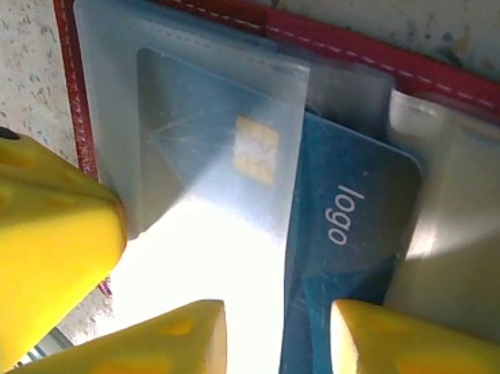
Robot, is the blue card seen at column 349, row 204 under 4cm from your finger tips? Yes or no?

Yes

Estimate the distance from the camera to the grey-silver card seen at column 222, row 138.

9.3cm

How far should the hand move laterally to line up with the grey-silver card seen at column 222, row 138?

Left: 1.0cm

